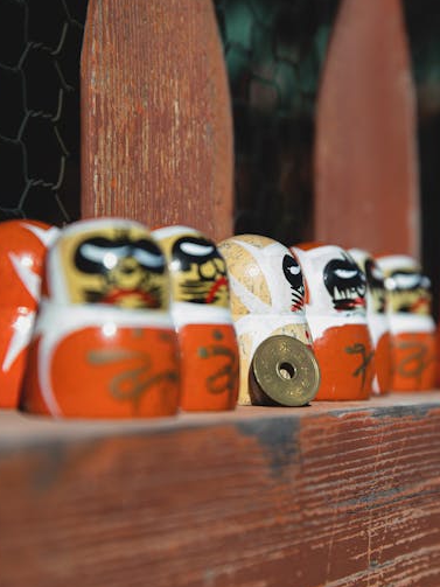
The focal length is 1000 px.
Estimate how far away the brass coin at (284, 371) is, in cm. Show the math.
Endpoints: (284, 334), (284, 407)
Actual span ~ 2.1 cm
Span in pixels = 407 - 334 = 73 px
Depth = focal length * actual span / span in pixels = 1000 * 2.1 / 73 = 28.8 cm
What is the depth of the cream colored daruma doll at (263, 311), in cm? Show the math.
Endpoints: (259, 235), (283, 406)
Actual span ~ 5.2 cm
Span in pixels = sqrt((283 - 259)**2 + (406 - 235)**2) = 173 px
Depth = focal length * actual span / span in pixels = 1000 * 5.2 / 173 = 30.1 cm
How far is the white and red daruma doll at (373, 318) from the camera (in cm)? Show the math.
Endpoints: (363, 249), (387, 394)
Actual span ~ 5.1 cm
Span in pixels = sqrt((387 - 363)**2 + (394 - 249)**2) = 147 px
Depth = focal length * actual span / span in pixels = 1000 * 5.1 / 147 = 34.7 cm
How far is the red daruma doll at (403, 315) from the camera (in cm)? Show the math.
Endpoints: (403, 255), (418, 391)
Actual span ~ 5.2 cm
Span in pixels = sqrt((418 - 403)**2 + (391 - 255)**2) = 137 px
Depth = focal length * actual span / span in pixels = 1000 * 5.2 / 137 = 38.0 cm
